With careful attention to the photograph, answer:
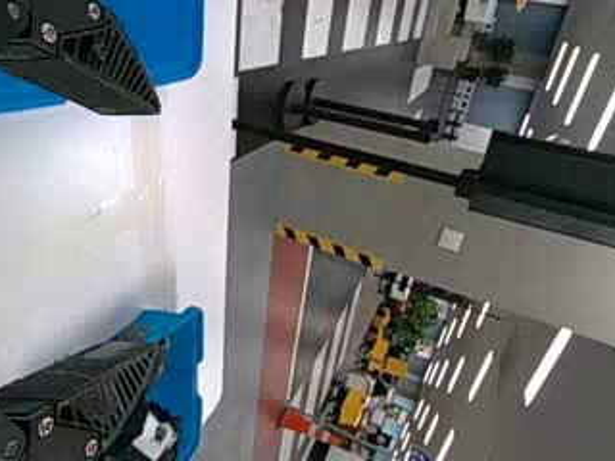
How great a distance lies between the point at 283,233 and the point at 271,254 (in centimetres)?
22.4

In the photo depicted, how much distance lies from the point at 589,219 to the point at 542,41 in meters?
11.123

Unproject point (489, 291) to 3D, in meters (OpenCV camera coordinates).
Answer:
(1.103, 0.369, 2.522)

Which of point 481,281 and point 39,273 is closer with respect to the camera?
point 39,273

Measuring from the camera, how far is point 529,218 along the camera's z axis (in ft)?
5.430

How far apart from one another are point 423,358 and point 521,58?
8.021m

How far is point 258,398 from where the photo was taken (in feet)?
12.779

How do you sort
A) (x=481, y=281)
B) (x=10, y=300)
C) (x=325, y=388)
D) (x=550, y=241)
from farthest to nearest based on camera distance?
(x=325, y=388)
(x=481, y=281)
(x=550, y=241)
(x=10, y=300)

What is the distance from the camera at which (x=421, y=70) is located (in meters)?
6.673

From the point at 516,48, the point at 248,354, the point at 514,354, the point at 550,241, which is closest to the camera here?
the point at 550,241

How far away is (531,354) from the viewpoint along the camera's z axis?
5111mm

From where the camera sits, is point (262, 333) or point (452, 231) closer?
point (452, 231)

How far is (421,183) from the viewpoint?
2419 mm

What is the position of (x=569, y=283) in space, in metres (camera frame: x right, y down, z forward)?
(1.461, 0.295, 2.301)

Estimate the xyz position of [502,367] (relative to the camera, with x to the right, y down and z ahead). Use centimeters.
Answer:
(285.5, 201.8, 606.1)

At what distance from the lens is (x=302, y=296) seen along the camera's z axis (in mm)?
4215

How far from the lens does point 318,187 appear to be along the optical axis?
106.89 inches

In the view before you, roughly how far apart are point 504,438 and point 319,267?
10.708 ft

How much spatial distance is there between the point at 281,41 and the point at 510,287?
1.927m

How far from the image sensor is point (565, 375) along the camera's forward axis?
4.058 metres

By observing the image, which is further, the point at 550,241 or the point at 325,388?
the point at 325,388

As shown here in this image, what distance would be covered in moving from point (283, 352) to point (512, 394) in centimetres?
312.4

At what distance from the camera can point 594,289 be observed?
2.258 m
